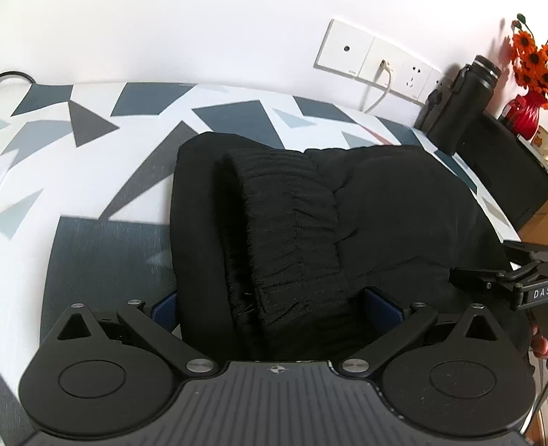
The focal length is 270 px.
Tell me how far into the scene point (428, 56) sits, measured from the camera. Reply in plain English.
It's roughly 398 millimetres from the lens.
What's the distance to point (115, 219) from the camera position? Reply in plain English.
Approximately 174 millimetres.
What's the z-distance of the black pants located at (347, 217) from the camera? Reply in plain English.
It's roughly 165 millimetres from the lens.
